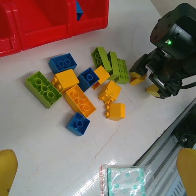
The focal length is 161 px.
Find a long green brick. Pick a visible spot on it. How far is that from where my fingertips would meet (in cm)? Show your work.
Where the fingertips would meet: at (96, 157), depth ~ 9.4 cm
Long green brick: at (43, 88), depth ~ 29.4 cm
Forward = object depth - fingertip depth = 29.4 - 9.4 = 20.0 cm
Right of the fingertips ~ -9.3 cm
Down from the fingertips ~ -5.1 cm
Total distance = sqrt(forward**2 + right**2 + down**2) = sqrt(20.0**2 + (-9.3)**2 + (-5.1)**2) = 22.6 cm
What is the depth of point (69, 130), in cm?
30.4
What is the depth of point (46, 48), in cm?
34.5
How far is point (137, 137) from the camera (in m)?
0.380
